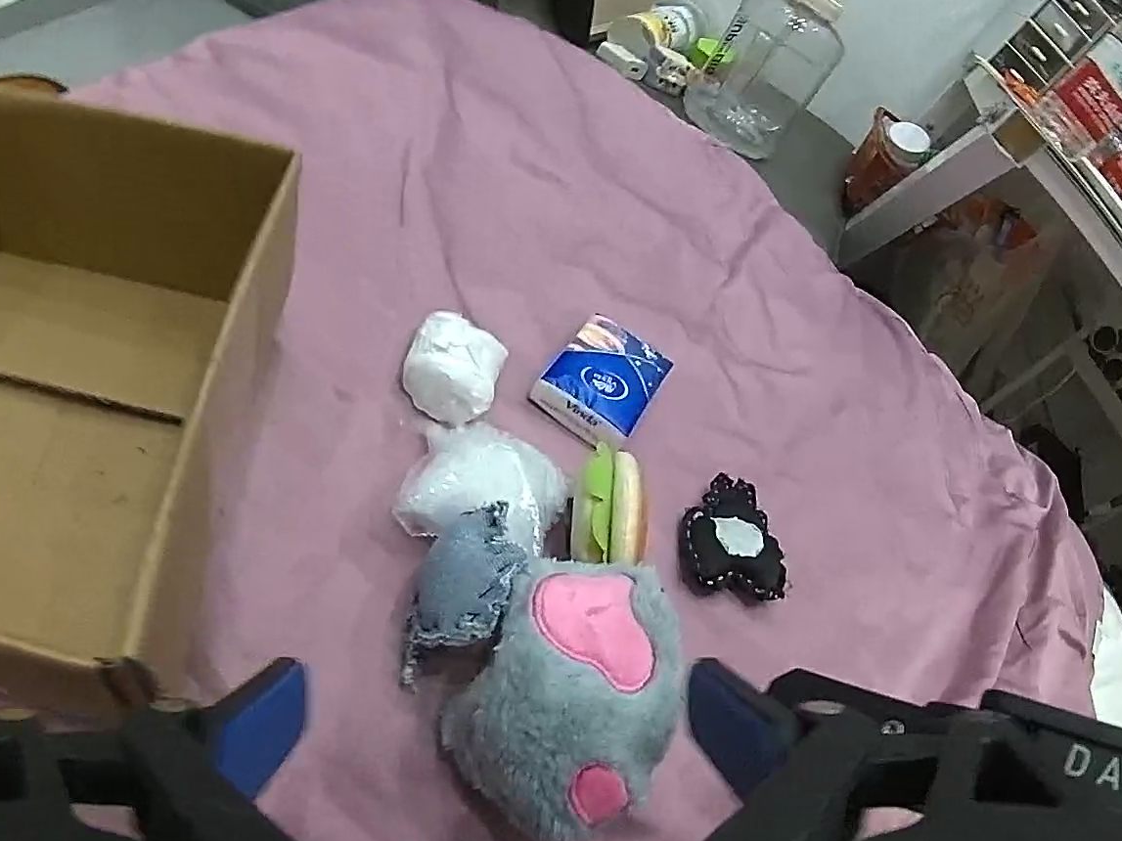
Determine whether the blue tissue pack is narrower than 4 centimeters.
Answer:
nope
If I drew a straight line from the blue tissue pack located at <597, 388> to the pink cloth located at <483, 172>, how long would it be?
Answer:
17.3 centimeters
